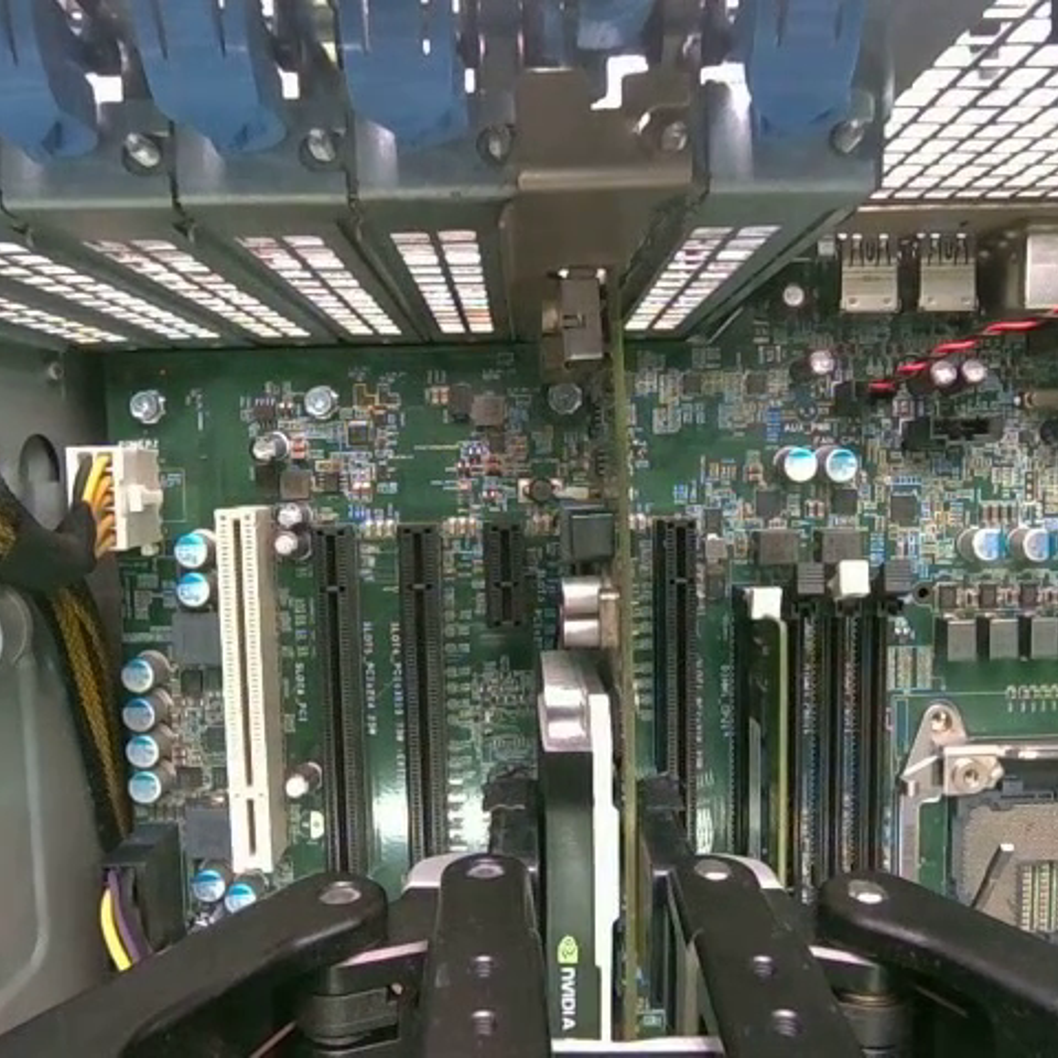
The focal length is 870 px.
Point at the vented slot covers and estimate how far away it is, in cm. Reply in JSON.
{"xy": [278, 278], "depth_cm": 13.9}
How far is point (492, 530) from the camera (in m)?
0.207
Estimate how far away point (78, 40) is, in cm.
9.1
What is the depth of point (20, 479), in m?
0.185
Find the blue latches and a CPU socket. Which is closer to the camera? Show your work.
Blue latches: at (402, 67), depth ≈ 8.6 cm
CPU socket: at (1039, 849), depth ≈ 21.8 cm
Compare the depths: 8.6 < 21.8
Answer: blue latches
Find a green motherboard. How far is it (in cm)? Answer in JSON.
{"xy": [386, 441], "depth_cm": 21.0}
